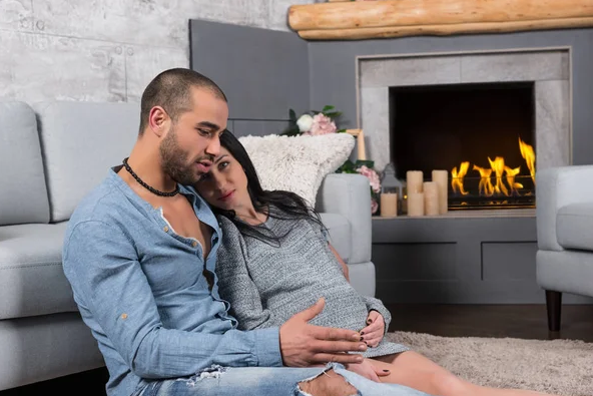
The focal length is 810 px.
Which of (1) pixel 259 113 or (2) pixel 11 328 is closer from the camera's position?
(2) pixel 11 328

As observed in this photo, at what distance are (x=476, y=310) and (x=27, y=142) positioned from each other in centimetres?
207

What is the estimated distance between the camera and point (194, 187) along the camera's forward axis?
5.78ft

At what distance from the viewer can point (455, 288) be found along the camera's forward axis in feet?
12.6

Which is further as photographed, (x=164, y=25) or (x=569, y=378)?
(x=164, y=25)

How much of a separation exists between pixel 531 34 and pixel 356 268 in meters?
1.95

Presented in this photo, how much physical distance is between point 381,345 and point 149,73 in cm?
225

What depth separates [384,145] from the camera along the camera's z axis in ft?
14.6

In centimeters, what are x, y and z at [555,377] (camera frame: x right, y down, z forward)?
(76, 52, 236)

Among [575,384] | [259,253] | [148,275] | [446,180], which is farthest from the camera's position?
[446,180]

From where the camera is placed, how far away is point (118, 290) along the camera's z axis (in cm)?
134

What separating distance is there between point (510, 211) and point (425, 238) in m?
0.48

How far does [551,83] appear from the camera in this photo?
4276mm

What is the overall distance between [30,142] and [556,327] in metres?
2.06

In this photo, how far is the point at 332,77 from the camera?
439cm

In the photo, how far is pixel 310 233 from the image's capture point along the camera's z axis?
1902mm

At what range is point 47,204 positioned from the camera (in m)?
2.69

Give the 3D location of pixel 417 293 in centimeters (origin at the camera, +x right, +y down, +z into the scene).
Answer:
(58, 46, 388)

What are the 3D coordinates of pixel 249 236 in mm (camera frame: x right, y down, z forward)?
(-104, 85, 1805)

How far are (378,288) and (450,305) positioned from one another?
35cm

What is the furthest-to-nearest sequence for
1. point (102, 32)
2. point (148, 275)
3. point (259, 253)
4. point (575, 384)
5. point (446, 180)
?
point (446, 180), point (102, 32), point (575, 384), point (259, 253), point (148, 275)

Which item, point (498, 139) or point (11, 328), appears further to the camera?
point (498, 139)

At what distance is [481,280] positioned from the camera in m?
3.82
